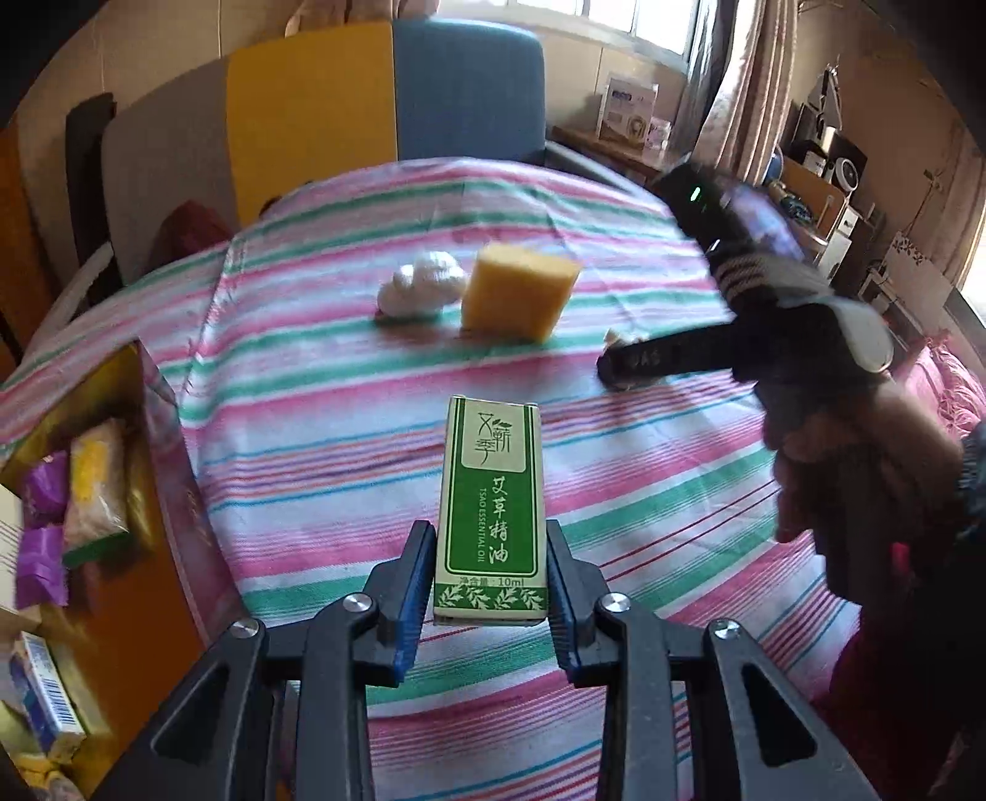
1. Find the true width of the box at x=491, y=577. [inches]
Approx. 1.2 inches.
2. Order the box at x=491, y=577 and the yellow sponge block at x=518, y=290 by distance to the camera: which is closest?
The box.
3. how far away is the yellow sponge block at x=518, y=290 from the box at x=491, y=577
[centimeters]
Approx. 19.3 centimeters.
